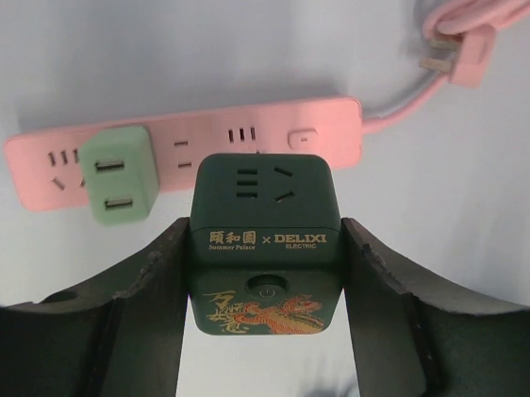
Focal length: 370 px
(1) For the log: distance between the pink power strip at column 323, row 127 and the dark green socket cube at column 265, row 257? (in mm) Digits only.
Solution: 116
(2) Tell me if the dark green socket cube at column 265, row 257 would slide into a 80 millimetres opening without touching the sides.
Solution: Yes.
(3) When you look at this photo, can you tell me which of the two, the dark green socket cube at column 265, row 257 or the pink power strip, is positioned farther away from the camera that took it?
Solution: pink power strip
